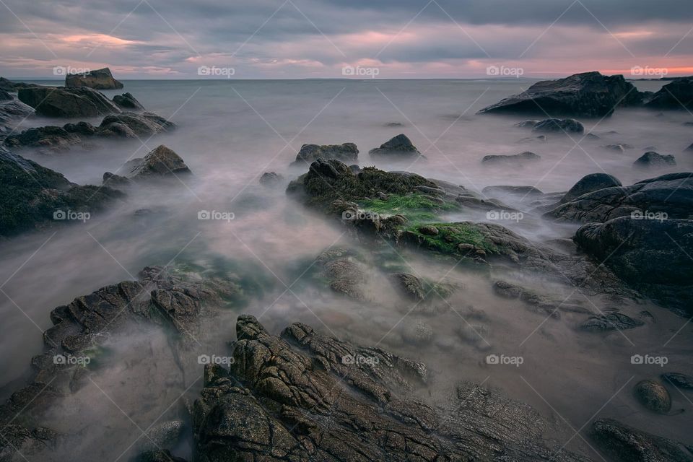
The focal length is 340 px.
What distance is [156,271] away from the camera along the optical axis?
8.34 meters

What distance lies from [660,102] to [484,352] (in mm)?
45099

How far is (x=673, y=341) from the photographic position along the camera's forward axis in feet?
20.5

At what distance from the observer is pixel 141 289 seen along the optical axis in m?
7.31

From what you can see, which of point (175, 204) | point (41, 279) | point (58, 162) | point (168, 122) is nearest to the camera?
point (41, 279)

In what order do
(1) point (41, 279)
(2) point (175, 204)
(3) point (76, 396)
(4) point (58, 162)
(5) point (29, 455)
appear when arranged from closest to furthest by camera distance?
(5) point (29, 455) → (3) point (76, 396) → (1) point (41, 279) → (2) point (175, 204) → (4) point (58, 162)

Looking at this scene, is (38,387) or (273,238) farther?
(273,238)

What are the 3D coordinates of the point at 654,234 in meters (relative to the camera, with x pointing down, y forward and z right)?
(0.07, 7.57, 6.78)

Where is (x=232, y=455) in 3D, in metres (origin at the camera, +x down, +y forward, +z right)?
(2.54, 3.89, -1.29)

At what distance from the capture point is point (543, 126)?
27.9 metres

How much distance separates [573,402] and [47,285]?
11112 mm

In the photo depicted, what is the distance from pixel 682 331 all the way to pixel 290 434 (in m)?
7.41

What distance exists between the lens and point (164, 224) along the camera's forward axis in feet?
37.7

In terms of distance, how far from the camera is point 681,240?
7270mm

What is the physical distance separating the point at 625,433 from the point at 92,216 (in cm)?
1444

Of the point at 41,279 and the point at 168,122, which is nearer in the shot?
the point at 41,279

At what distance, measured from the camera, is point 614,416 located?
502 cm

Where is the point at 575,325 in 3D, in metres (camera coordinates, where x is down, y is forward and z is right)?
(1.82, 6.62, 4.42)

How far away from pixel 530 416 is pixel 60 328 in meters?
8.21

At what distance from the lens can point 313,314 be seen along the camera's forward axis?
7258mm

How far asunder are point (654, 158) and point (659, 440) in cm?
1912

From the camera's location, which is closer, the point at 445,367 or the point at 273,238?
the point at 445,367

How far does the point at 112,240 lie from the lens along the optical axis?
10.3 meters
